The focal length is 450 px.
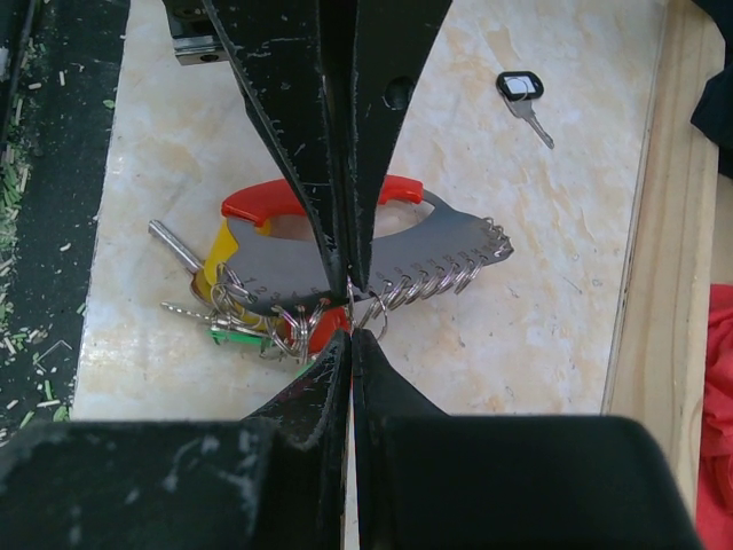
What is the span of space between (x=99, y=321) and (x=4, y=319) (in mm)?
39

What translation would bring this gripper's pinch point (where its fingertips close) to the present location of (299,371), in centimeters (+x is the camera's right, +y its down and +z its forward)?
(-2.8, 2.4, 6.4)

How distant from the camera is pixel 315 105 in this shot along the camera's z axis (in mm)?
104

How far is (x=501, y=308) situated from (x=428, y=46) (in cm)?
20.4

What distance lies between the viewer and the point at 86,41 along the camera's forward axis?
22.0cm

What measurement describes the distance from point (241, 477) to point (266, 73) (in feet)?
0.28

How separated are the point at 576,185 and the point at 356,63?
0.29 m

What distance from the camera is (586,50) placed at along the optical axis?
1.252ft

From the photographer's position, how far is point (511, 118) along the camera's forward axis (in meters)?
0.32

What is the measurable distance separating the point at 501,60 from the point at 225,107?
21.3 centimetres

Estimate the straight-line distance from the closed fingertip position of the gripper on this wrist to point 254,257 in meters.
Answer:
0.05

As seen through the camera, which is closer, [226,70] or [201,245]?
[201,245]

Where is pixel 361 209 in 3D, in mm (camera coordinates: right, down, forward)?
(-1, -21, 134)

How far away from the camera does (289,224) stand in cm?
21.2

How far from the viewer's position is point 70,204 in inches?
7.95

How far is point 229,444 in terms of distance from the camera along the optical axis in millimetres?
33

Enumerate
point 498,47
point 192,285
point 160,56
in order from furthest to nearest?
point 498,47 > point 160,56 > point 192,285

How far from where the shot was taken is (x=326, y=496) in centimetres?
5.5

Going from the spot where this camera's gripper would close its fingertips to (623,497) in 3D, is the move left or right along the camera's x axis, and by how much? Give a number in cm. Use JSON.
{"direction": "right", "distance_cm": 2.1}

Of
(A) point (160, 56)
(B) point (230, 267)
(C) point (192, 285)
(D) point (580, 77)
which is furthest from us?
(D) point (580, 77)

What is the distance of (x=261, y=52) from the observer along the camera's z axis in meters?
0.09

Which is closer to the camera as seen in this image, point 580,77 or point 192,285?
point 192,285

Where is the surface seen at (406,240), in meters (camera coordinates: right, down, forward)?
(0.018, -0.018, 0.207)

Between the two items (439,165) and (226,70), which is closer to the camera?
(226,70)

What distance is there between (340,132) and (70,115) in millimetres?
167

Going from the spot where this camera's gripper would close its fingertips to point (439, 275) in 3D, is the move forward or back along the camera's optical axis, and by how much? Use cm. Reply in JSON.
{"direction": "forward", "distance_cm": 4.7}

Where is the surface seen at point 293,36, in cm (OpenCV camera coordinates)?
(-1.4, -4.7, 8.7)
